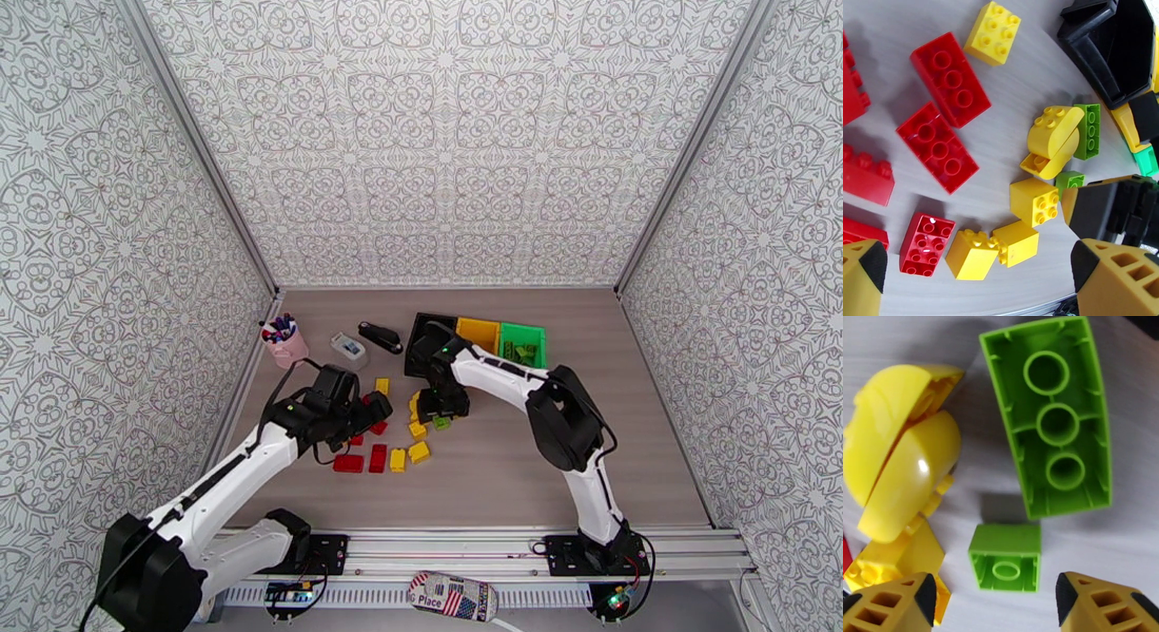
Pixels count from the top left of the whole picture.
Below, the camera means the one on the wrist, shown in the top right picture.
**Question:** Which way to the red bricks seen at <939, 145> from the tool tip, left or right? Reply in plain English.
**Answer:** The side of the gripper that the red bricks seen at <939, 145> is on is the left.

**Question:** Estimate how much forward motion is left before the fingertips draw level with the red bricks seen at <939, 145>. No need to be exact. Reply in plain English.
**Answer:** Depth-wise, along the approach, the red bricks seen at <939, 145> lie in front of the fingers by 3 inches.

